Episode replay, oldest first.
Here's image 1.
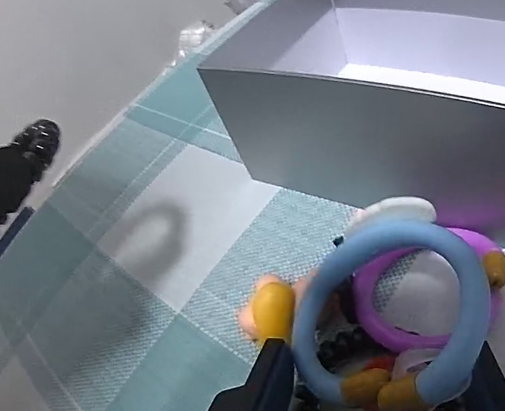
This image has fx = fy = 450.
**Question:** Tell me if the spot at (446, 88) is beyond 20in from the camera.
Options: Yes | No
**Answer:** No

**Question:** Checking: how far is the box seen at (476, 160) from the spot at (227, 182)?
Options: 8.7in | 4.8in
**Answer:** 4.8in

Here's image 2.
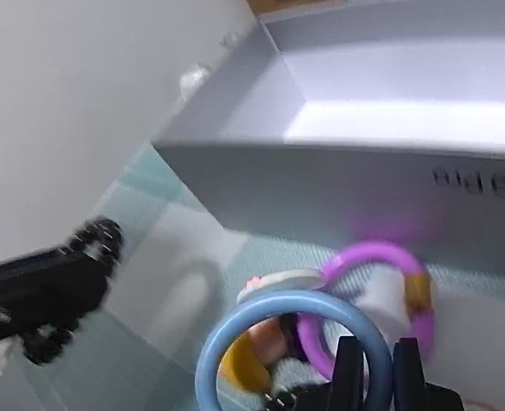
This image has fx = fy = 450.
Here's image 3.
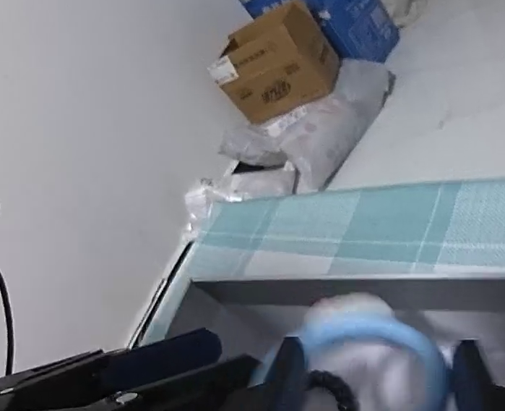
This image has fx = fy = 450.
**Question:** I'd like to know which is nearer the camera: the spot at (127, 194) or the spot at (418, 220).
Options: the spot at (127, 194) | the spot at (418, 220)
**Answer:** the spot at (418, 220)

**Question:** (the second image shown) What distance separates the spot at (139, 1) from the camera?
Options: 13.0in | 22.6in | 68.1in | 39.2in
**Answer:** 39.2in

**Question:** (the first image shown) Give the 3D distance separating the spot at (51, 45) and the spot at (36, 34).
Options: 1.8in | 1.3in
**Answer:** 1.8in

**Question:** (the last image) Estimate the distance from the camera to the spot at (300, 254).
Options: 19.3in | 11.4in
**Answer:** 11.4in

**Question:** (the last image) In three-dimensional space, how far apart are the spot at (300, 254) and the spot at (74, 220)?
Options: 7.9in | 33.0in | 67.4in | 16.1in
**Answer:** 33.0in

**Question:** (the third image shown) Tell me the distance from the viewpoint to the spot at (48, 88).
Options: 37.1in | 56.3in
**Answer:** 37.1in

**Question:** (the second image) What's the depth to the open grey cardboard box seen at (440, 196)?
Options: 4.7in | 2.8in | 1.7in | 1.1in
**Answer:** 4.7in

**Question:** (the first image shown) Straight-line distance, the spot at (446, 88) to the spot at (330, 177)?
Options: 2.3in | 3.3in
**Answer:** 3.3in

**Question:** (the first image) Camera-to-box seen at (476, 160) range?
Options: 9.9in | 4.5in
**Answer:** 4.5in

